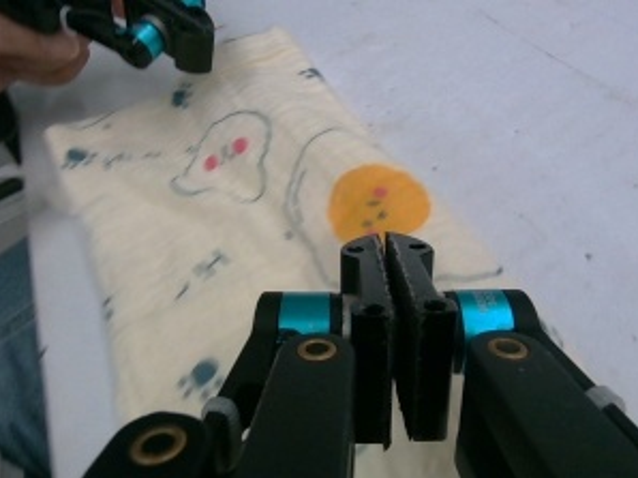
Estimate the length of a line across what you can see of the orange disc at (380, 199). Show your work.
Real size ≈ 4.0 cm
Opposite edges: (329, 206), (426, 193)
Size in the image = √((426 − 329)² + (206 − 193)²) = 98 px
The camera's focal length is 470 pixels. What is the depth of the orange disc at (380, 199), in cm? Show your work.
Distance = focal length × real size ÷ size in the image = 470 × 4.0 ÷ 98 = 19.2 cm
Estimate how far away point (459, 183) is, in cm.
18.6
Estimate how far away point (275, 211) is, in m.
0.203
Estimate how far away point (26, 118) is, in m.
0.304
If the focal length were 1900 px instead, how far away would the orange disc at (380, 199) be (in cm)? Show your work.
Distance = focal length × real size ÷ size in the image = 1900 × 4.0 ÷ 98 = 77.6 cm
